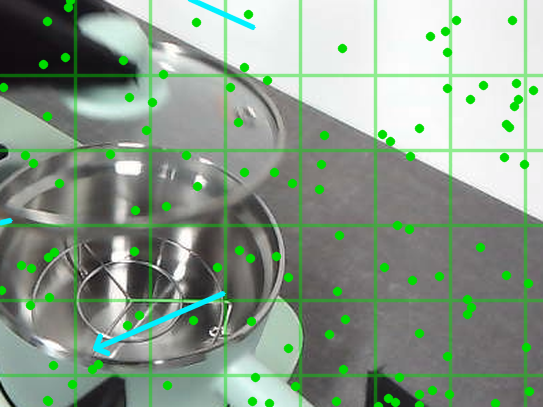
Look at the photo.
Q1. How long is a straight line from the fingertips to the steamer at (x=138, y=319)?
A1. 26.1 cm

